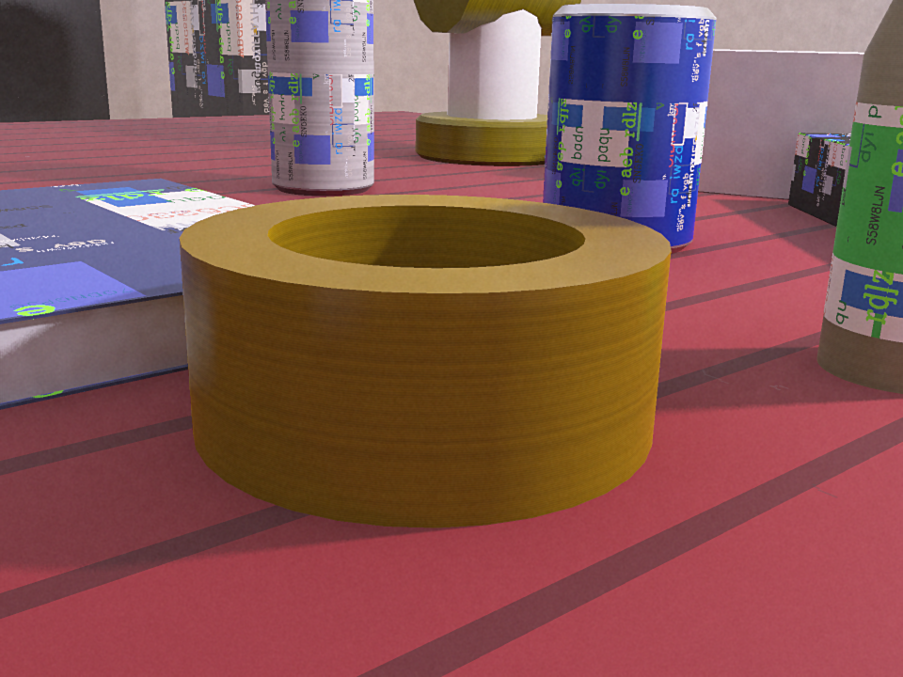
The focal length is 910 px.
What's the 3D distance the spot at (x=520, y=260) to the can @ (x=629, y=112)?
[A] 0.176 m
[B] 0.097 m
A
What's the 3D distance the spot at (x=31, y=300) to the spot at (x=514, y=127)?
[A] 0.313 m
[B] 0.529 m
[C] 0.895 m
B
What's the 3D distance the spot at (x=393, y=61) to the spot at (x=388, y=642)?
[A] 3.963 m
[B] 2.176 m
A
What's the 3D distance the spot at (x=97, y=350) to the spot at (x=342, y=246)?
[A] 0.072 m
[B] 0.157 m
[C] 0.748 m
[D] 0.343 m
A
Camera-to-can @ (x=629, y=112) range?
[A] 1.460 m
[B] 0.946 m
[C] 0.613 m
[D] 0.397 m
D
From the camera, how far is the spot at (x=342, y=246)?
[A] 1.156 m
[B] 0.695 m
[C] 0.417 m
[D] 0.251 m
D
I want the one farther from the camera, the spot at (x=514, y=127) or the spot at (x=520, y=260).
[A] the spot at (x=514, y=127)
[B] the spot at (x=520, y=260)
A
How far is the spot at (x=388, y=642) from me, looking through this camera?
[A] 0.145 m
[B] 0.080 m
A
